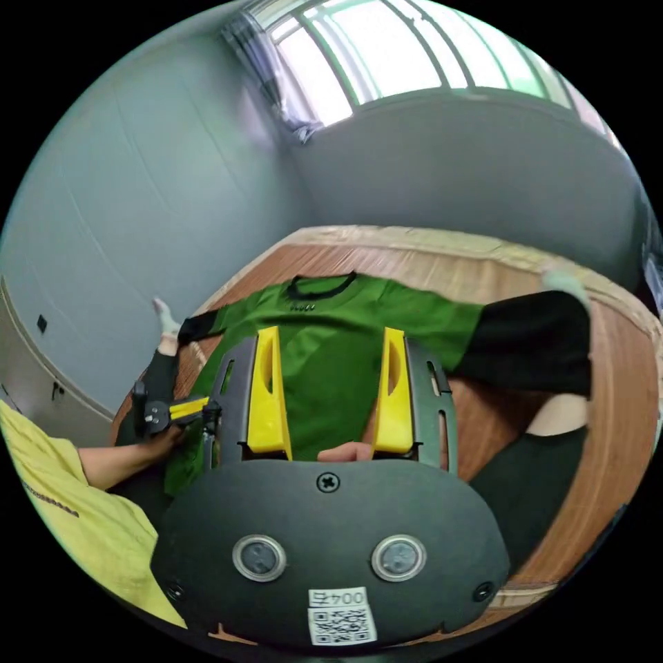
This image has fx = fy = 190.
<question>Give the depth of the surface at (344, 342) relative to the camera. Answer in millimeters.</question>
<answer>452 mm</answer>
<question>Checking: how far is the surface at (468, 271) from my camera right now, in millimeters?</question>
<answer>463 mm</answer>
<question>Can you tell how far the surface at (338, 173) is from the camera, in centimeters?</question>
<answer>128 cm</answer>
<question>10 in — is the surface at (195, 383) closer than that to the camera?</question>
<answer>No</answer>
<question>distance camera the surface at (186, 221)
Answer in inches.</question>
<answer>41 in</answer>
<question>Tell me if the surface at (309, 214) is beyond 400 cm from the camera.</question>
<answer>No</answer>
